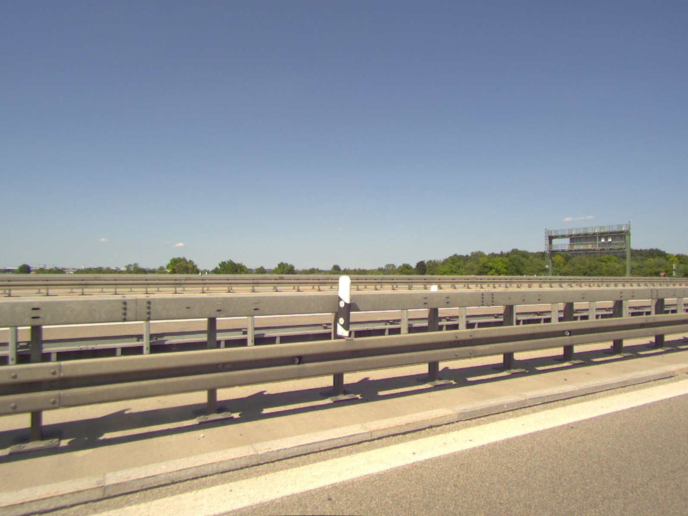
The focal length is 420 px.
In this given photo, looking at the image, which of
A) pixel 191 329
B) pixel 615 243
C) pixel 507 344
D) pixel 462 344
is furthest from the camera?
pixel 615 243

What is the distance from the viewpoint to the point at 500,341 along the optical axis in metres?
5.20

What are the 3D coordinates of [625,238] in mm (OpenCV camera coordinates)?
(50441, -3429, 79168)

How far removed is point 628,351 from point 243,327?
20.3 ft

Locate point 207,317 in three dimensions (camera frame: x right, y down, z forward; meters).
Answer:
(-1.18, 0.50, 3.58)

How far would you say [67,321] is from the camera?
119 inches

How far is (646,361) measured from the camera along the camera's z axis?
6.47m

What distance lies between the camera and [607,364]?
20.7 feet

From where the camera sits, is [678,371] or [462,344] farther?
[678,371]

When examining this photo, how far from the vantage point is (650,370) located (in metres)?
6.04

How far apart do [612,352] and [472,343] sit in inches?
138

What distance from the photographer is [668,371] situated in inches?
242

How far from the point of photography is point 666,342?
8130 mm

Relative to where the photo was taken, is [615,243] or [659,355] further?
[615,243]

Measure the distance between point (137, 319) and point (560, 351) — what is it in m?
5.79

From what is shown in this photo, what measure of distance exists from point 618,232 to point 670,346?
85.5 meters

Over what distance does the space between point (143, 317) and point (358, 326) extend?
3930 millimetres

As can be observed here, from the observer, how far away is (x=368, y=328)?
23.0 ft

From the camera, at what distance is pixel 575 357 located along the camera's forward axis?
21.4 ft

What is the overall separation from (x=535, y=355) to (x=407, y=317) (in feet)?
6.91

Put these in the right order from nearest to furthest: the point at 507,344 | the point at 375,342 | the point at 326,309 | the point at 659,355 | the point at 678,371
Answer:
1. the point at 326,309
2. the point at 507,344
3. the point at 678,371
4. the point at 659,355
5. the point at 375,342

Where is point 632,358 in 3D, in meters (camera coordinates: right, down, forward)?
(4.37, 1.47, 6.68)

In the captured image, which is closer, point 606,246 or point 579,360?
point 579,360
